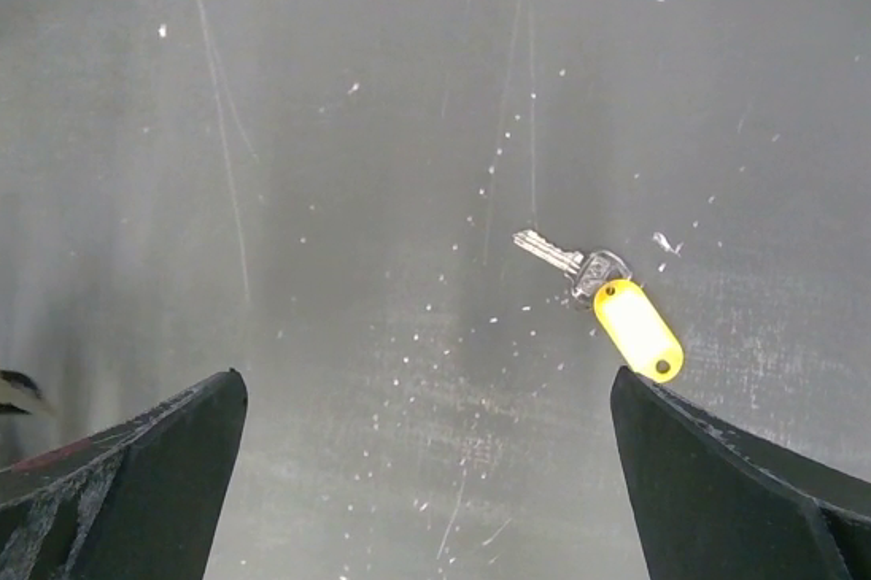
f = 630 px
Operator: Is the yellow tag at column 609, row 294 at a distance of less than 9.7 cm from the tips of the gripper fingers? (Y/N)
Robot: N
